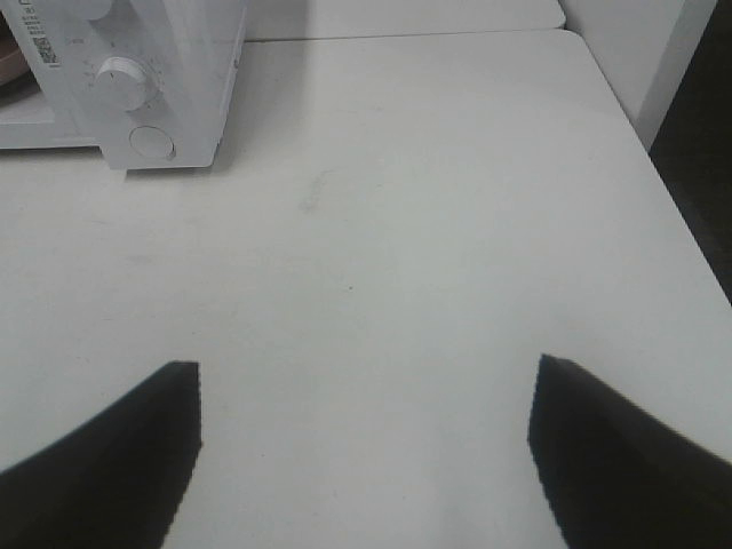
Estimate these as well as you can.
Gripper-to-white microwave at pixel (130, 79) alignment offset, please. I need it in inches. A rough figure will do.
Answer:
left by 7 / up by 2
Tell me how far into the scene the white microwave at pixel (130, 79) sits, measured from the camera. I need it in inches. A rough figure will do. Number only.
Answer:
17
